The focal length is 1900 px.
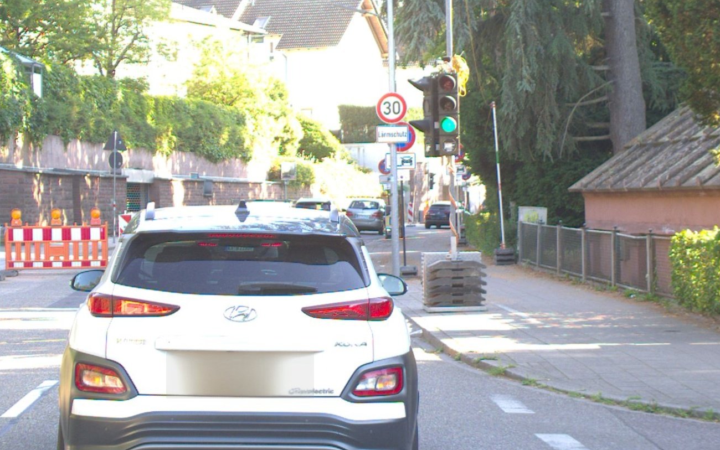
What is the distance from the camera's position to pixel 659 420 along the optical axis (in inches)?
582

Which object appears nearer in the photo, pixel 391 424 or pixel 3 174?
pixel 391 424

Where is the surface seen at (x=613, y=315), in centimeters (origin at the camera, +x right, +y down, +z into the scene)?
(317, 112, 2380)

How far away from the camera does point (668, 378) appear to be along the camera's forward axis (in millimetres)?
17121

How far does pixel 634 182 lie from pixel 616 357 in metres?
15.5

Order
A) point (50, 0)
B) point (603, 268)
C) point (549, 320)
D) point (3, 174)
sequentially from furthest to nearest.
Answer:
1. point (50, 0)
2. point (3, 174)
3. point (603, 268)
4. point (549, 320)

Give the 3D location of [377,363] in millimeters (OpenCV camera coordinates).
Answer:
(81, 637, 8787)

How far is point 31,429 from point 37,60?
4988cm

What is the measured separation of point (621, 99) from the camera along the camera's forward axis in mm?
44101

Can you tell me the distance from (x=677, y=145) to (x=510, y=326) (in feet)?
40.4

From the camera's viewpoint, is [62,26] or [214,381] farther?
[62,26]

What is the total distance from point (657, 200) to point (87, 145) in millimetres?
38423

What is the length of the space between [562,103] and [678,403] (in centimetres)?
2407

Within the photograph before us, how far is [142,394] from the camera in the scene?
869 centimetres

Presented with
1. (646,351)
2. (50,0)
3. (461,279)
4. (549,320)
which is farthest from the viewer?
(50,0)

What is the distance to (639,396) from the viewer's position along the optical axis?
16068 mm

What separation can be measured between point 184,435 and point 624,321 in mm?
14865

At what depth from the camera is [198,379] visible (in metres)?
8.63

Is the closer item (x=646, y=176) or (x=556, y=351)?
(x=556, y=351)

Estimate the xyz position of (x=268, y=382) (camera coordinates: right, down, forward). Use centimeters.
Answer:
(-42, 72, 875)

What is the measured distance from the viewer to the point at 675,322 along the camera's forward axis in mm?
22645

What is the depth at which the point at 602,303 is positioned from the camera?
2622cm

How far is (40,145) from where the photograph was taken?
61548 mm
